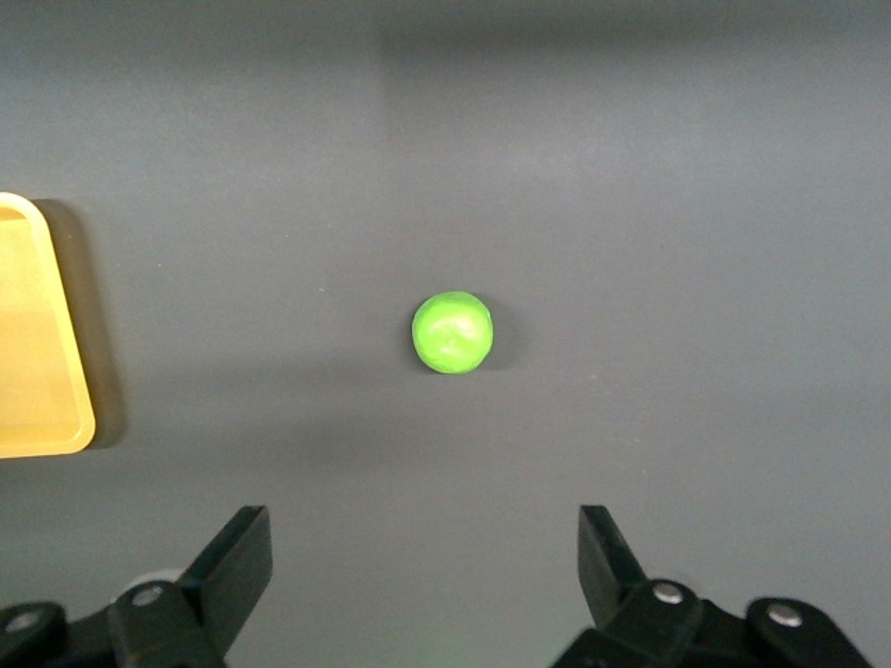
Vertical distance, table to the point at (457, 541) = 0mm
